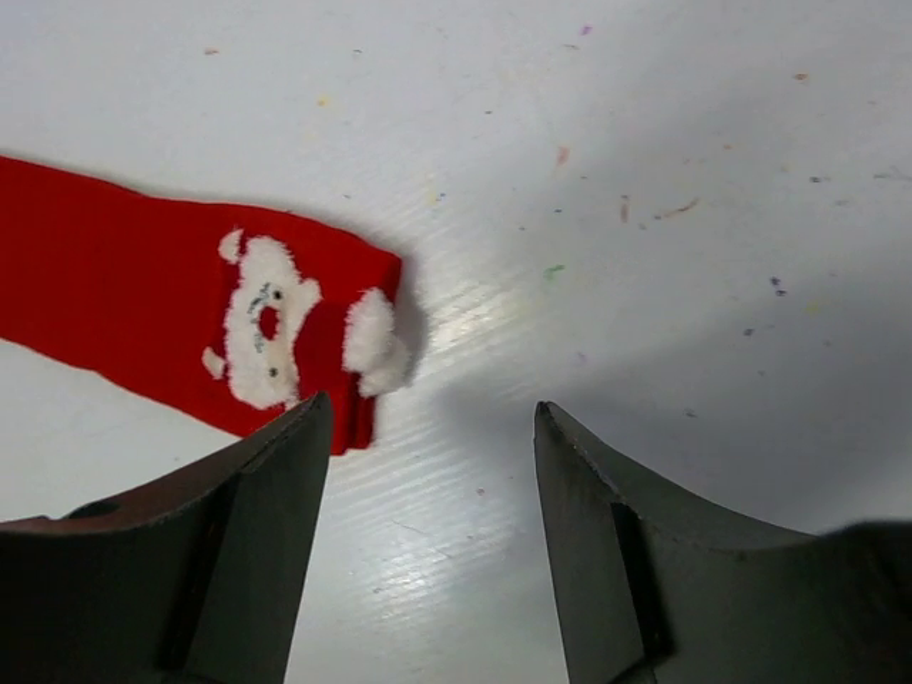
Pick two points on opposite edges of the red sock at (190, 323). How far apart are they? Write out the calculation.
Physical size ~ 8.2 cm
Endpoints: (175, 406), (214, 203)
Size in pixels = sqrt((214 - 175)**2 + (406 - 203)**2) = 207 px
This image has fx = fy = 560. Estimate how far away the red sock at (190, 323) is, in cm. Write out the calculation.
Distance from the camera = focal length * physical size / size in pixels = 560 * 8.2 / 207 = 22.2 cm
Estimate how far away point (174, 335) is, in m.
0.219
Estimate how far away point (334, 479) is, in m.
0.210
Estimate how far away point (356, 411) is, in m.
0.198
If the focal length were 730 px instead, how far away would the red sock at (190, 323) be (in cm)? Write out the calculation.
Distance from the camera = focal length * physical size / size in pixels = 730 * 8.2 / 207 = 28.9 cm
